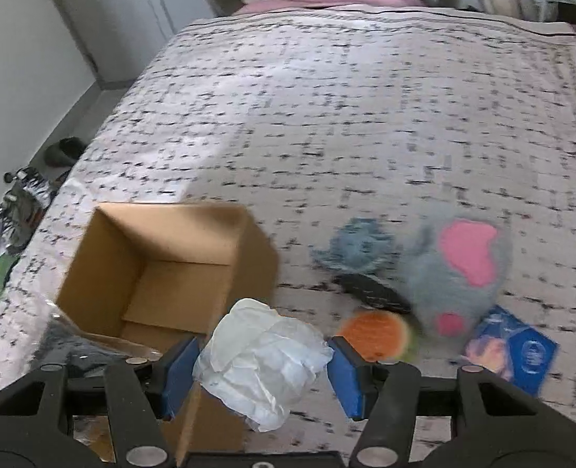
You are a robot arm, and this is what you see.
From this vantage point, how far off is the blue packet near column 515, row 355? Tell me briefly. Its depth is about 24.5 centimetres.
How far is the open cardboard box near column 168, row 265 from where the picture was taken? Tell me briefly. I'd say 37.8 centimetres.
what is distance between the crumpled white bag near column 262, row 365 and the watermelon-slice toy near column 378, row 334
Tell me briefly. That's roughly 17.0 centimetres.
